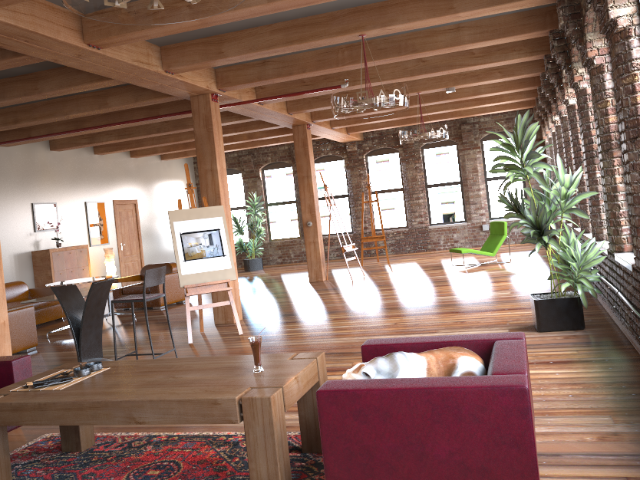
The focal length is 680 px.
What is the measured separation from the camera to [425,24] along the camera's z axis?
6822 mm

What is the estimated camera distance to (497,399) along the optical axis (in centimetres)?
271

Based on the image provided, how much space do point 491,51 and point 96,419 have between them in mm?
7721

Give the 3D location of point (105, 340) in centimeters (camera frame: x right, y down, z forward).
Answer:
(-276, 130, 873)

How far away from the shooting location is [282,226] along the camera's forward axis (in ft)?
61.4

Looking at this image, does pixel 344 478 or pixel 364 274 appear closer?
pixel 344 478

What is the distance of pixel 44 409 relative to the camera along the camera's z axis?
3411 millimetres

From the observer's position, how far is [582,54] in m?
6.54

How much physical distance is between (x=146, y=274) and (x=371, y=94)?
109 inches

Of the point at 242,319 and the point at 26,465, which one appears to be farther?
the point at 242,319

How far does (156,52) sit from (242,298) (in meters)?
5.44

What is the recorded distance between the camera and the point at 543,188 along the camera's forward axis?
6.25 metres

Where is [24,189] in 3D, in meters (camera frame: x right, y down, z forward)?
(-5.45, -0.94, 12.29)

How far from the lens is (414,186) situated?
17.5 metres

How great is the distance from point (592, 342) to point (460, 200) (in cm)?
1167

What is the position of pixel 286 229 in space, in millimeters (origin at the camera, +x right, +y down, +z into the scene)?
(-920, -288, 18678)

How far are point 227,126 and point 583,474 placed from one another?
11.3m

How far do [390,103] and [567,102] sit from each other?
3636 millimetres

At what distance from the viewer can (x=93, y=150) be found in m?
14.5

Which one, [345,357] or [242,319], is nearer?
[345,357]

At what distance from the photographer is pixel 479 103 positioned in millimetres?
13648

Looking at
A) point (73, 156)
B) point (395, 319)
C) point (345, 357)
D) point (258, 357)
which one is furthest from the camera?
point (73, 156)

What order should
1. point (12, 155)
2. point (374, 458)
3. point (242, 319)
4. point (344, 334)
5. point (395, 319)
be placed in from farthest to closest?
point (12, 155) > point (242, 319) > point (395, 319) > point (344, 334) > point (374, 458)
